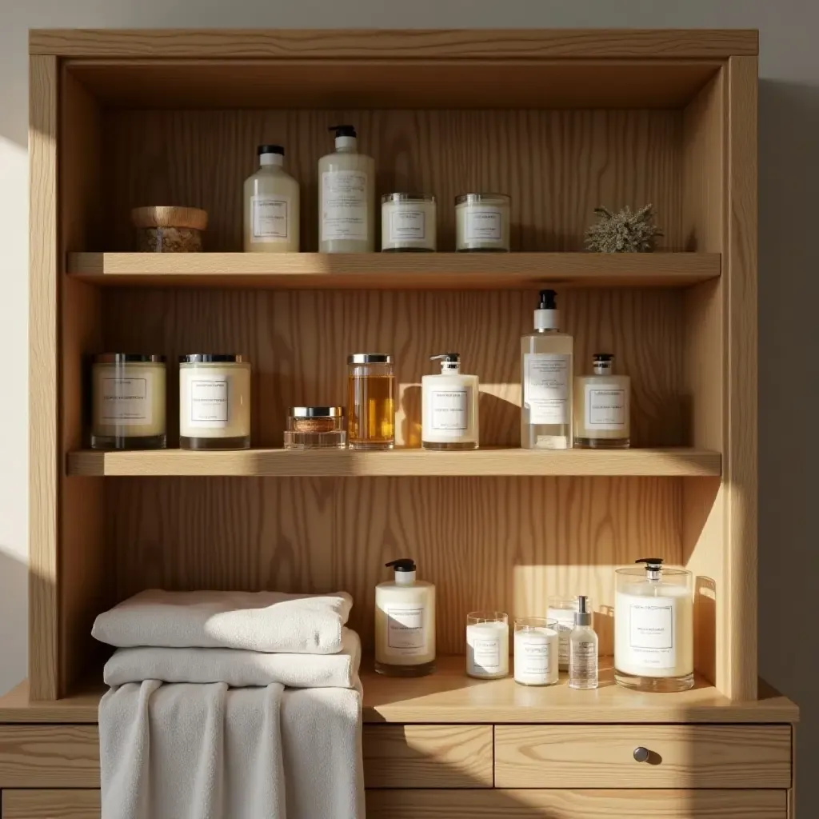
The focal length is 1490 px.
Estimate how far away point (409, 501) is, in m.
2.306
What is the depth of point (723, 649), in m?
2.098
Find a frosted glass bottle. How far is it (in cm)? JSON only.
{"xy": [546, 380], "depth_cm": 215.0}
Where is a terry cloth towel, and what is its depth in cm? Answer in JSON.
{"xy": [229, 621], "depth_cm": 206.4}
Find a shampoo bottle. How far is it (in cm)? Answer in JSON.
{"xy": [405, 623], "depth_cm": 217.4}
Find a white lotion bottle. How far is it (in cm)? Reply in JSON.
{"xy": [346, 197], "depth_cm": 214.9}
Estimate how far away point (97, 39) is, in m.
2.067
